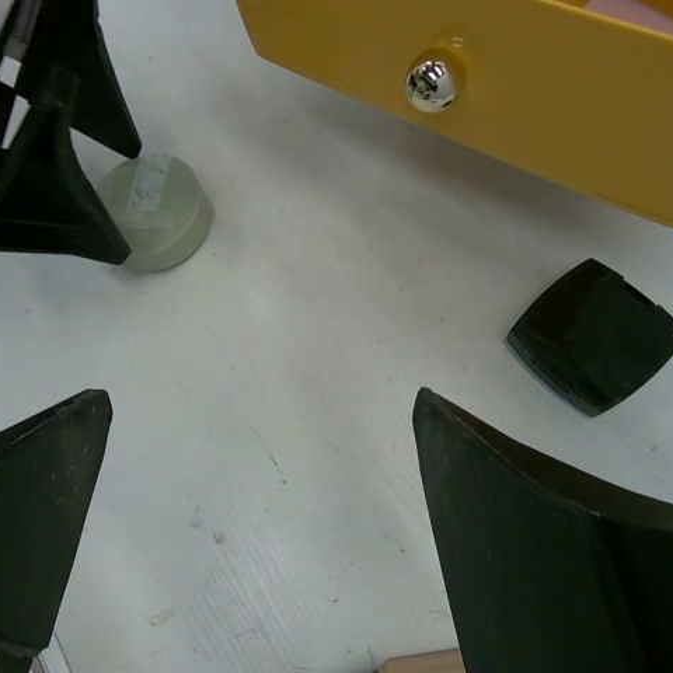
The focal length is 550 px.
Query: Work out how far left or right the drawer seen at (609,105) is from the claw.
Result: 118 millimetres to the right.
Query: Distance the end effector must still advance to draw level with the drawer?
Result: 101 millimetres.
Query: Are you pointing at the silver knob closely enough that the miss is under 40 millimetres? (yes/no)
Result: No.
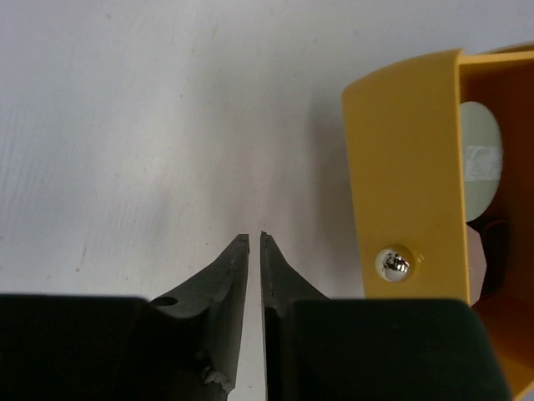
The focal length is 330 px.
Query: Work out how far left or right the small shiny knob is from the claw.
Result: 78 millimetres to the right.
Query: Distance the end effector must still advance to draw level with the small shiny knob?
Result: 11 millimetres.
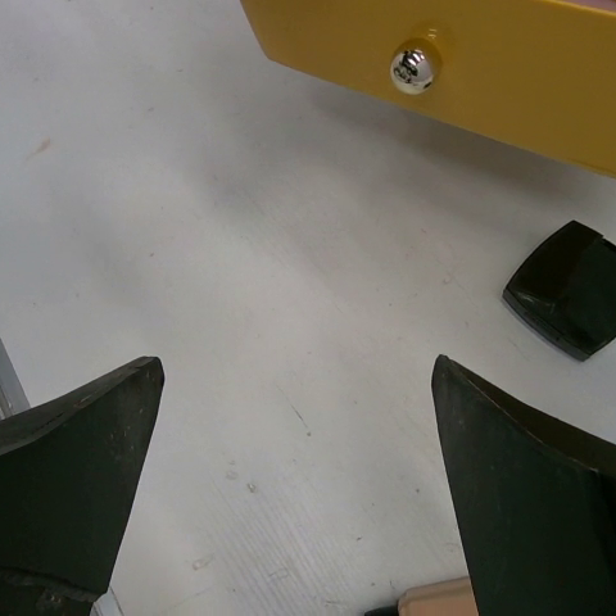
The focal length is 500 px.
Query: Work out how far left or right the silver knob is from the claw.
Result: 47 millimetres to the right.
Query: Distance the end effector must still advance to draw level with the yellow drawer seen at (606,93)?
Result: 113 millimetres.
